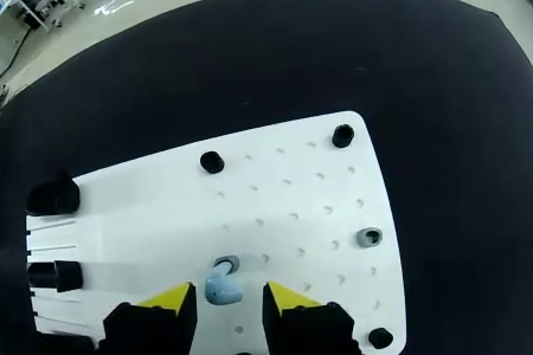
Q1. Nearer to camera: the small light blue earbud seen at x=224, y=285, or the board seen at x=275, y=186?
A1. the small light blue earbud

